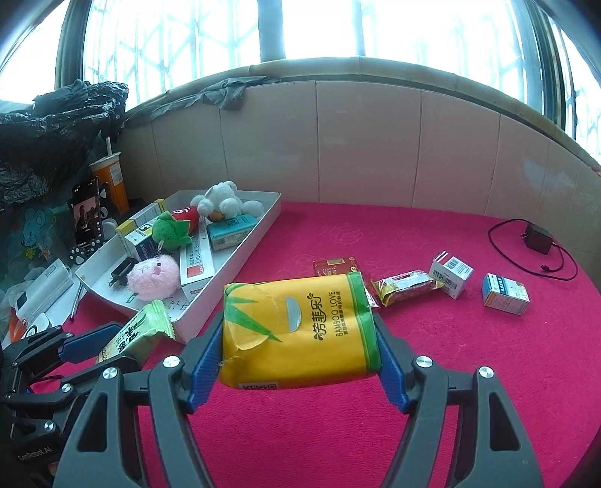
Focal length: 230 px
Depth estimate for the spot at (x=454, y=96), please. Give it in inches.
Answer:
Approx. 12 in.
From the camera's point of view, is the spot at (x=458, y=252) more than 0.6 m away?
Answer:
No.
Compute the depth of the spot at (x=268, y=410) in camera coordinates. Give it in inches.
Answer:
Approx. 6 in.
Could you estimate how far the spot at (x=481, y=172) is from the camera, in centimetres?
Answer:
Approx. 35 cm.
